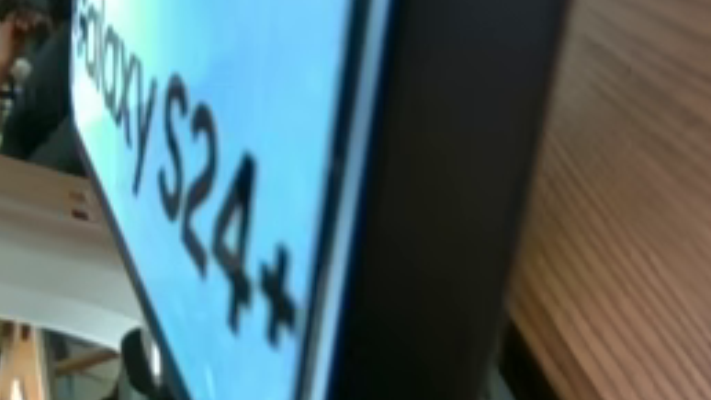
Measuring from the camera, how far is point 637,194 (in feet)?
1.315

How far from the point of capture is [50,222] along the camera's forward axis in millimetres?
327

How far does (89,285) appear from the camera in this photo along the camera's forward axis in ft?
1.116

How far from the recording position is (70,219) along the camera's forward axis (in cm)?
33.3

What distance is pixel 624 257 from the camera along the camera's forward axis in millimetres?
406

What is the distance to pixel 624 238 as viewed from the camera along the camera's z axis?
0.407 meters

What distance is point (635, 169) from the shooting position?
0.403 metres
